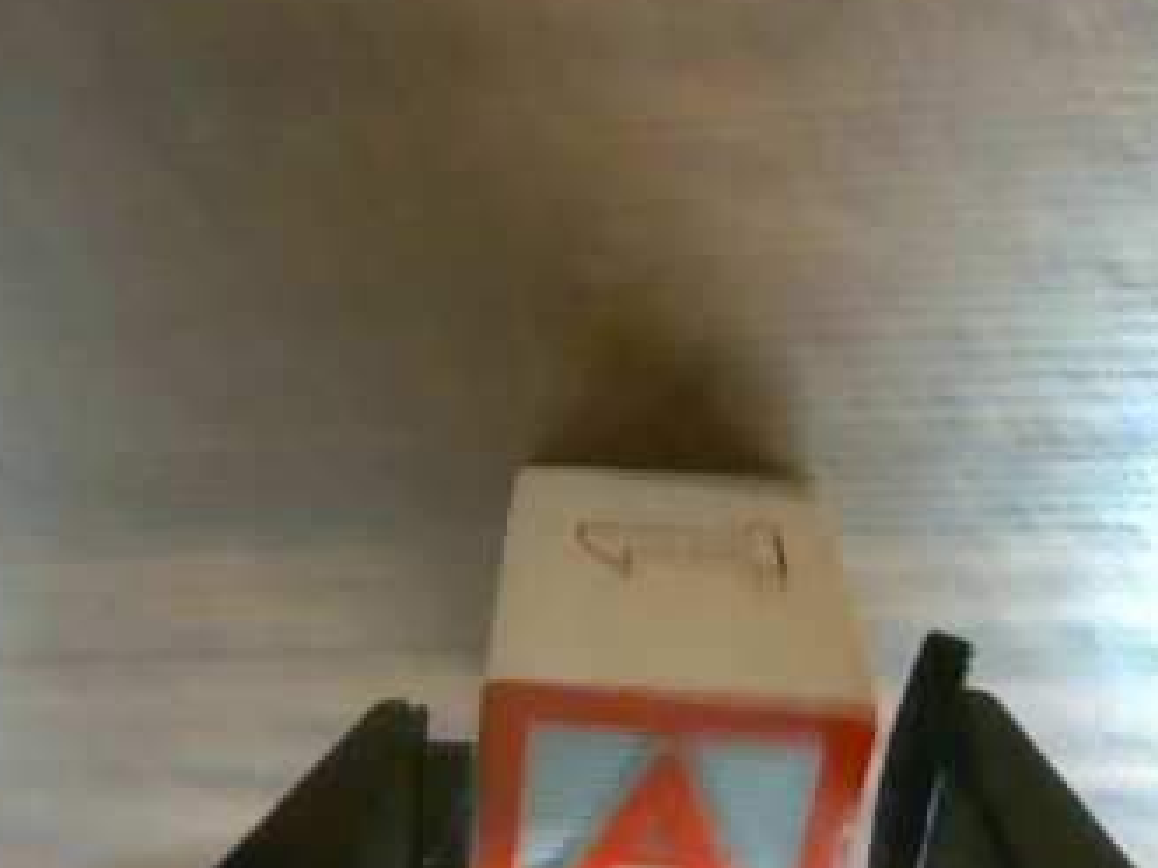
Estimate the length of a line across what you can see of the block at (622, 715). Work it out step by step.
Actual size ≈ 2.7 cm
Edges: (485, 707), (872, 730)
Size in the image = √((872 − 485)² + (730 − 707)²) = 388 px
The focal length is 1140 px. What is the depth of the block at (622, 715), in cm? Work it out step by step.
Depth = focal length × actual size ÷ size in the image = 1140 × 2.7 ÷ 388 = 7.9 cm
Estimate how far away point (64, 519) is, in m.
0.116
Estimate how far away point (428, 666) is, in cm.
12.3
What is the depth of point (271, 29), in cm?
9.4
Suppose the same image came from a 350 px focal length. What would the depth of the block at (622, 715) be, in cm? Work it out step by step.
Depth = focal length × actual size ÷ size in the image = 350 × 2.7 ÷ 388 = 2.4 cm
